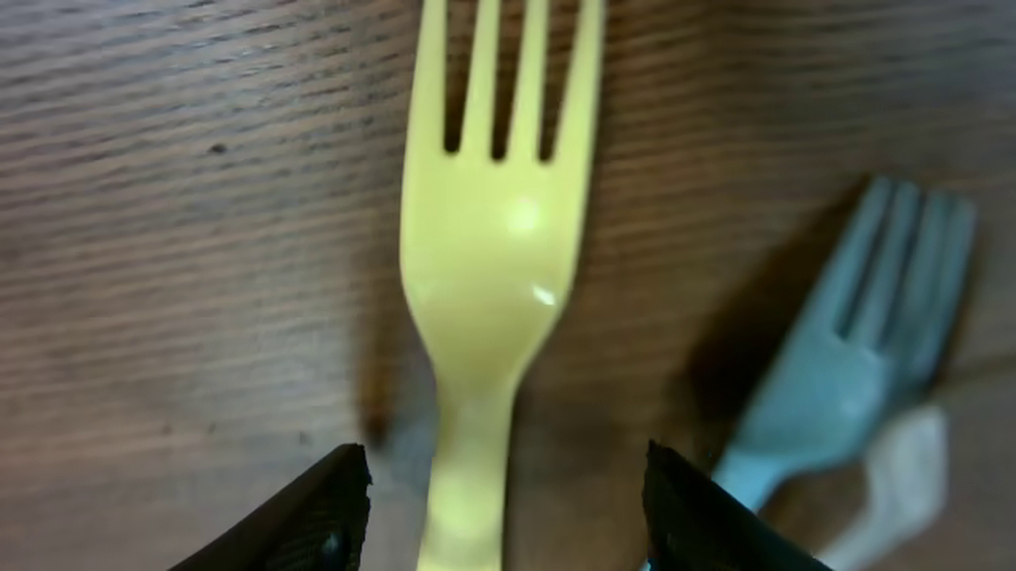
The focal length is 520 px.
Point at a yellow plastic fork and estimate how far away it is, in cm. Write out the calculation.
Pixel: (492, 211)
Opposite edges: (401, 274), (569, 291)
Span in pixels = √((569 − 401)² + (291 − 274)²) = 169 px
Physical span ≈ 2.4 cm
Depth = focal length × physical span / span in pixels = 520 × 2.4 / 169 = 7.4 cm
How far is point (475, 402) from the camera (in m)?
0.081
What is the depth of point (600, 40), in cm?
6.4
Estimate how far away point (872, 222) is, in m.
0.076
